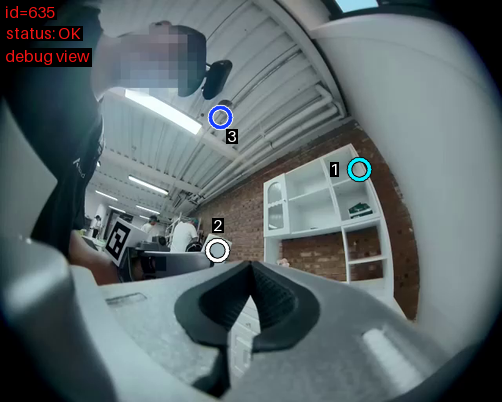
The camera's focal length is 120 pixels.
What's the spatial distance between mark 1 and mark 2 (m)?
1.20 m
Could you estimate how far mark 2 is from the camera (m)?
0.16 m
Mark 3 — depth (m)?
1.70 m
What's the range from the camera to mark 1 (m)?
0.78 m
